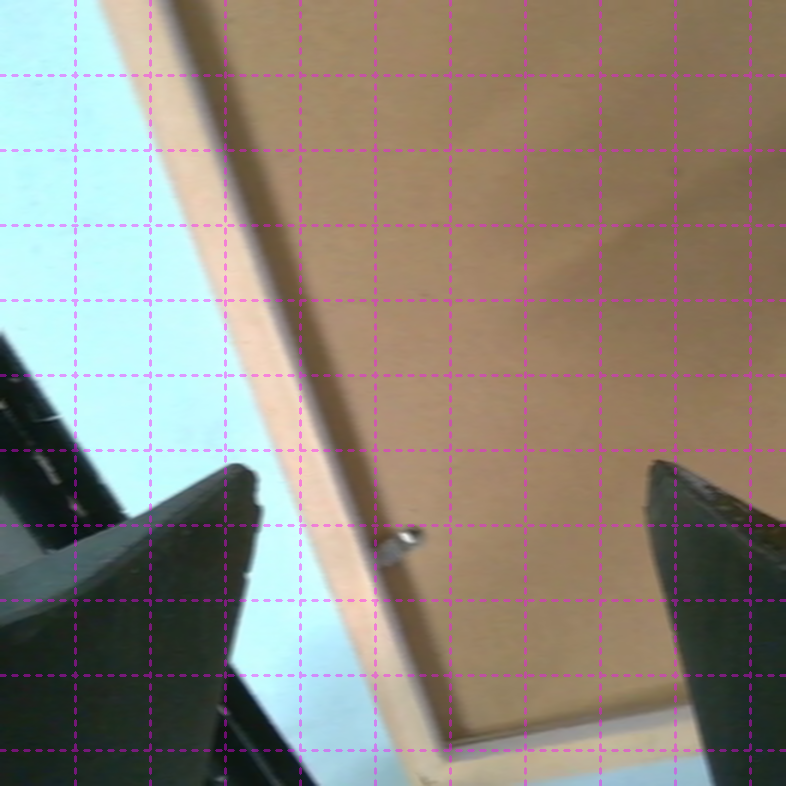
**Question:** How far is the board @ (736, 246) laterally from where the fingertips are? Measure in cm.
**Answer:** right 8.1

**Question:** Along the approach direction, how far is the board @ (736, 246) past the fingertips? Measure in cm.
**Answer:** 7.8

